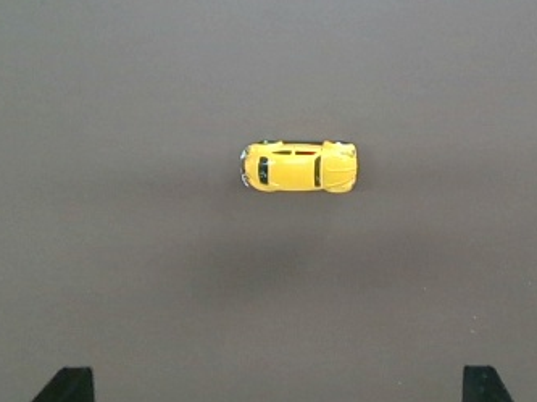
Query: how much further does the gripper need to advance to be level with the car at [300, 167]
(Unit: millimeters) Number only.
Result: 409
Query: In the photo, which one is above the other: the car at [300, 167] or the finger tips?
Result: the car at [300, 167]
